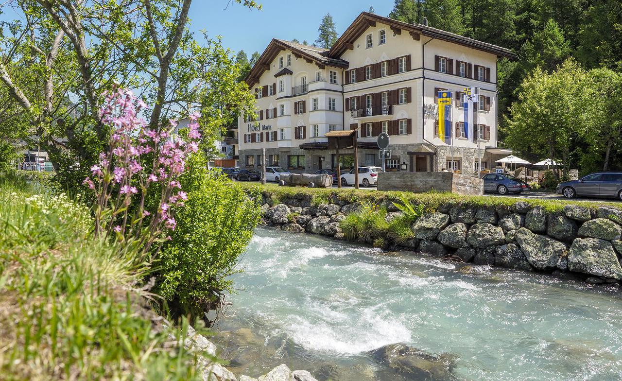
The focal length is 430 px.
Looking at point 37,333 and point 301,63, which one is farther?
point 301,63

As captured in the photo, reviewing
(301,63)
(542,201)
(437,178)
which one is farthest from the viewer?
(301,63)

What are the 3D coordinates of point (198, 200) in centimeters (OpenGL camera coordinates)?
(-168, -15, -641)

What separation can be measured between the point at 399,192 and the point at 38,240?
15693mm

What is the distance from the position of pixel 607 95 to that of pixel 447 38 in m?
14.7

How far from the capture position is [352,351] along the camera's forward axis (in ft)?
23.1

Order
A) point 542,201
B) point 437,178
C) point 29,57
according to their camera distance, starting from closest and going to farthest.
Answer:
point 29,57 < point 542,201 < point 437,178

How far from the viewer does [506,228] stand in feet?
45.9

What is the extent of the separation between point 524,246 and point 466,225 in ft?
7.33

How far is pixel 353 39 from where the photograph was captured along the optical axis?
45500 mm

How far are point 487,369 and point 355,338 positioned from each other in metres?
2.15

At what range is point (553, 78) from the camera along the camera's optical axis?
3262 cm

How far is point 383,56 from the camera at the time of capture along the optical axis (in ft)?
140

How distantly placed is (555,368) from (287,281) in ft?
20.5

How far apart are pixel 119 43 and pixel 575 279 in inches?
495

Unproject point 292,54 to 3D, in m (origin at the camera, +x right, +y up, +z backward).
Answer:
(-2.21, 16.05, -51.00)

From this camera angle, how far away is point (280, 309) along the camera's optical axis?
8945 millimetres

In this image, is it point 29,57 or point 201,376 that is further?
point 29,57

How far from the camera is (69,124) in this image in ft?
24.2

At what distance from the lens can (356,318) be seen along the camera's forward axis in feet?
27.9

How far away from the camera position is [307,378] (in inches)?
208

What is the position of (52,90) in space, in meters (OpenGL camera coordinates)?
(-5.33, 2.07, -8.88)

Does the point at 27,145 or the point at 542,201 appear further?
the point at 542,201
